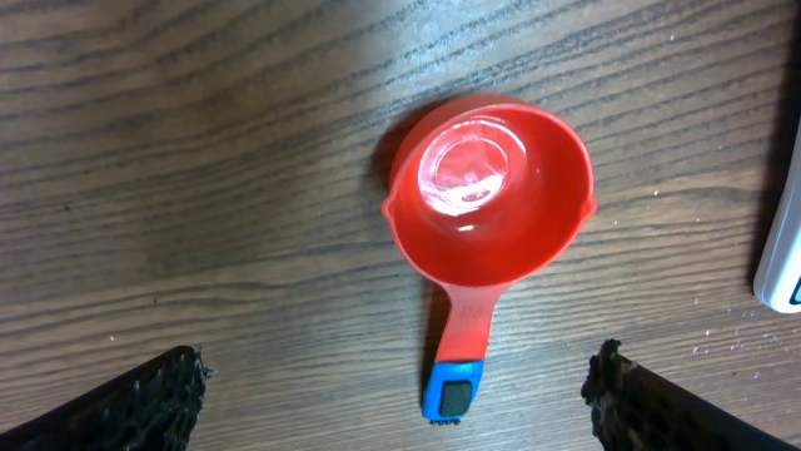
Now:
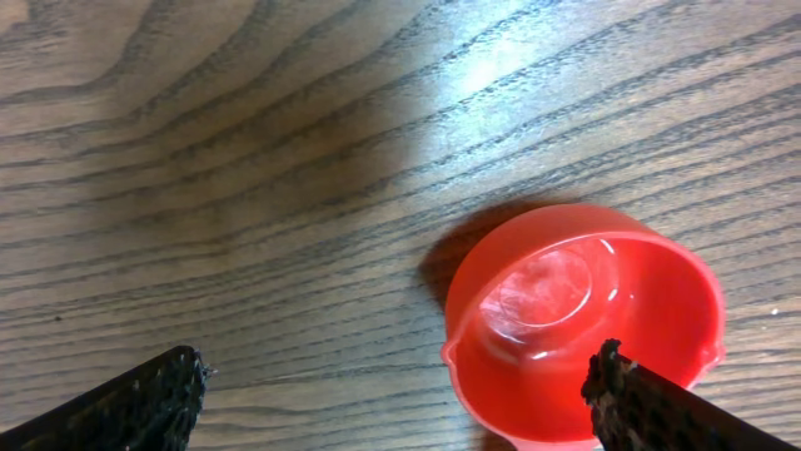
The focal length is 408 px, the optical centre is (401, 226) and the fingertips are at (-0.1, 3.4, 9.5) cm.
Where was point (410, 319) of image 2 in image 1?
[363, 203]
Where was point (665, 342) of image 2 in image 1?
[558, 206]
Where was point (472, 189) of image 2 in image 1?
[410, 89]
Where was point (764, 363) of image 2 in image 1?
[649, 236]
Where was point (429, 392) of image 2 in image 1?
[384, 266]
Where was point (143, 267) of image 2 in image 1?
[137, 161]
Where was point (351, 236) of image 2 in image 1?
[311, 131]
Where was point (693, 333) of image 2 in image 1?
[577, 195]
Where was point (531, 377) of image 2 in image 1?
[461, 242]
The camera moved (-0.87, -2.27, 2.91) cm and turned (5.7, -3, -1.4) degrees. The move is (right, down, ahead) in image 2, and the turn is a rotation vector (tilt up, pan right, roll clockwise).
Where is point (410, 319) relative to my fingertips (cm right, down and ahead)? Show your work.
In image 1: (363, 203)
Lens distortion: small
Without the rotation = (363, 203) rotated by (-5.7, 3, 1.4) degrees = (385, 243)
Shift in y = 243 - 319 = -76 px
Pixels from centre = 243 - 226 = 17 px
Depth = (focal length * move down - pixels from centre * move ahead) / shift = (408 * (-2.27) - 17 * 2.91) / (-76) = (-926.16 - 49.47) / (-76) = -975.63 / (-76) = 12.8 cm
Right of the camera = (x - centre x) * depth / focal length = (410 - 401) * 12.8 / 408 = 0.3 cm
Down from the camera = (y - centre y) * depth / focal length = (319 - 226) * 12.8 / 408 = 2.9 cm
Offset = (right, down, depth) - fingertips = (0.3, 2.9, 12.8) - (-0.1, 3.4, 9.5) = (0.4, -0.5, 3.3) cm
Between the fingers? no
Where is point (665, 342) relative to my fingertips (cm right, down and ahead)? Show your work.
In image 1: (558, 206)
Lens distortion: small
Without the rotation = (558, 206) rotated by (-5.7, 3, 1.4) degrees = (583, 251)
Shift in y = 251 - 342 = -91 px
Pixels from centre = 251 - 226 = 25 px
Depth = (focal length * move down - pixels from centre * move ahead) / shift = (408 * (-2.27) - 25 * 2.91) / (-91) = (-926.16 - 72.75) / (-91) = -998.91 / (-91) = 11.0 cm
Right of the camera = (x - centre x) * depth / focal length = (665 - 401) * 11.0 / 408 = 7.1 cm
Down from the camera = (y - centre y) * depth / focal length = (342 - 226) * 11.0 / 408 = 3.1 cm
Offset = (right, down, depth) - fingertips = (7.1, 3.1, 11.0) - (-0.1, 3.4, 9.5) = (7.2, -0.3, 1.5) cm
Between the fingers? no
